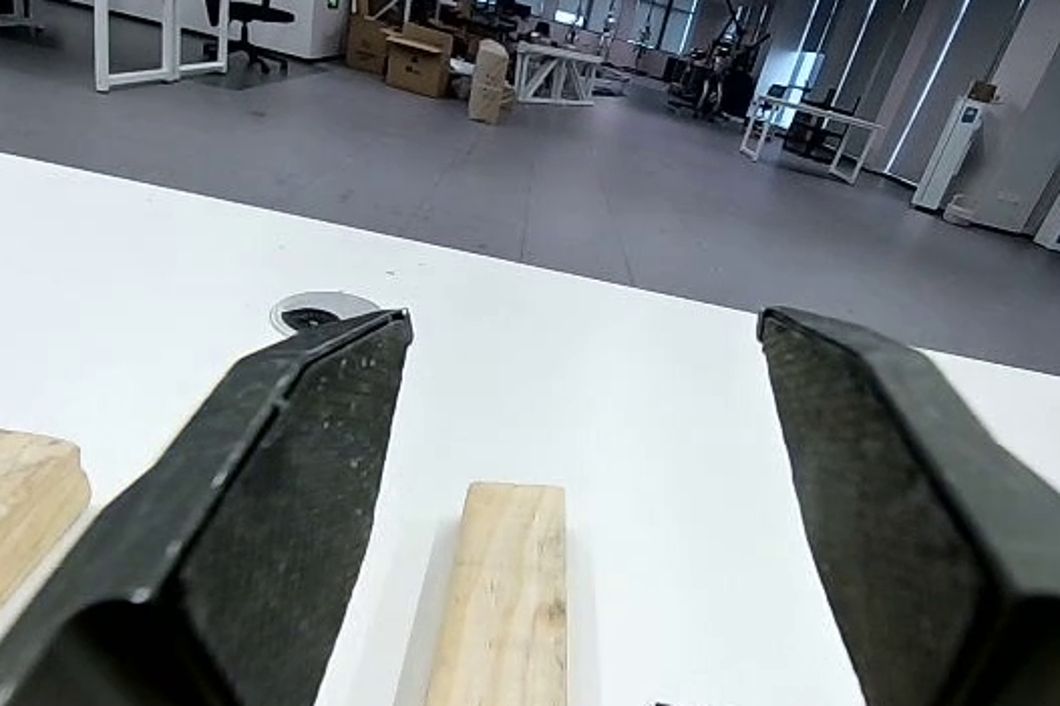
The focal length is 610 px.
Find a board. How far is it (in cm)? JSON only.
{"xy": [499, 678], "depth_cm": 15.5}
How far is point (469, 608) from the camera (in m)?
0.172
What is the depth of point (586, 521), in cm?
24.1
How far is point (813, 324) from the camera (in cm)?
8.2
